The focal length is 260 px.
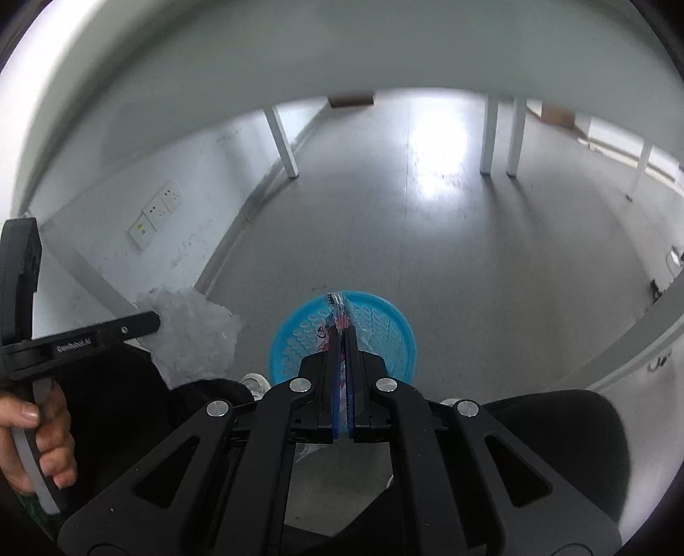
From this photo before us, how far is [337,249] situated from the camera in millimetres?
959

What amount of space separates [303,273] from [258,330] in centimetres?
25.4

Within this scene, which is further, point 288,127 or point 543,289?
point 288,127

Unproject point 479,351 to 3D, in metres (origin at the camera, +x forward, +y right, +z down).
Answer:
(0.622, 0.378, 0.220)

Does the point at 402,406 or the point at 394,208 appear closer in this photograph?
the point at 402,406

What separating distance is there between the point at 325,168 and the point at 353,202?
1.263 feet

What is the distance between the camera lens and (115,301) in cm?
43.1

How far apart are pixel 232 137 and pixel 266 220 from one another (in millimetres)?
425

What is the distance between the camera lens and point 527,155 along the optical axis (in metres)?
1.18

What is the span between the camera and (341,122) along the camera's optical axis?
183.6 cm

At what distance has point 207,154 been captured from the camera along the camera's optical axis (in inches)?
34.28

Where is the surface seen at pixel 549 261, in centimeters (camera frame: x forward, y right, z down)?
(73.3, 76.1, -3.6)

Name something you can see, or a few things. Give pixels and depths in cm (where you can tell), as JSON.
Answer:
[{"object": "thin wrapper", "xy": [337, 306]}, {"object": "basket", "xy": [376, 329], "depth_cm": 56.7}]

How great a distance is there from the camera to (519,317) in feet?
2.12

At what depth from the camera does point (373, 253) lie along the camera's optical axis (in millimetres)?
916

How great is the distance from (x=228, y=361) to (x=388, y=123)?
75.90 inches

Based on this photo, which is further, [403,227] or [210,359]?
[403,227]

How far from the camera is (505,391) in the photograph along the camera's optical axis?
0.53 m
